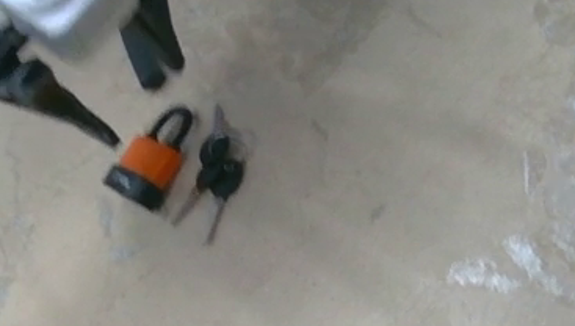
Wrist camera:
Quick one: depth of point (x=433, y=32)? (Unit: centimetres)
37.4
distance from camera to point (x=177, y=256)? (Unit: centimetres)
41.6
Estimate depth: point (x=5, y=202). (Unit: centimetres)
56.7
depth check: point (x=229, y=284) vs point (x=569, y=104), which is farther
point (x=229, y=284)
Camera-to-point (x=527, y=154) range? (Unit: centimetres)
31.1
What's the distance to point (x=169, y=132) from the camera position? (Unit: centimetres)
46.8
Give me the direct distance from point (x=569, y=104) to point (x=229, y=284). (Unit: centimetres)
19.8
